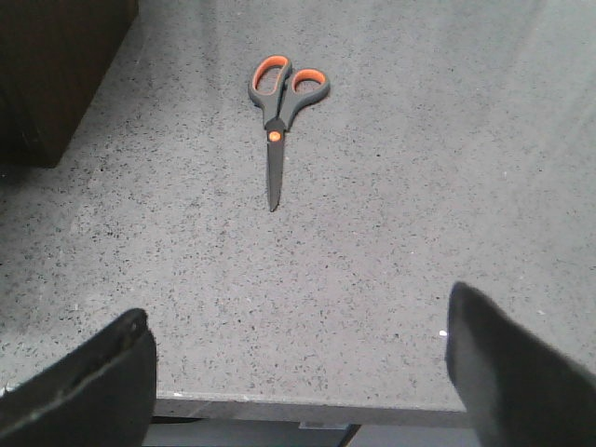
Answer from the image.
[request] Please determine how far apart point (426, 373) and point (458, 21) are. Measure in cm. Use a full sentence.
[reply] Between point (426, 373) and point (458, 21), the distance is 45.9 cm.
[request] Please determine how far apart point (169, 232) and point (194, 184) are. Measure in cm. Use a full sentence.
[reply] Between point (169, 232) and point (194, 184), the distance is 4.9 cm.
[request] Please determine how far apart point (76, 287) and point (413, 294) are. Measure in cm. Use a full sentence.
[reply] Between point (76, 287) and point (413, 294), the distance is 22.8 cm.
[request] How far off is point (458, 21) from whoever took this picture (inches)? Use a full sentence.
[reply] The z-distance from the camera to point (458, 21) is 22.7 in.
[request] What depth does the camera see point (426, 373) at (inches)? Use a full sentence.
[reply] The camera sees point (426, 373) at a depth of 11.5 in.
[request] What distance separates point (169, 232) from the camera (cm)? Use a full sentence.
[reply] From the viewpoint of this photo, point (169, 232) is 33.7 cm away.
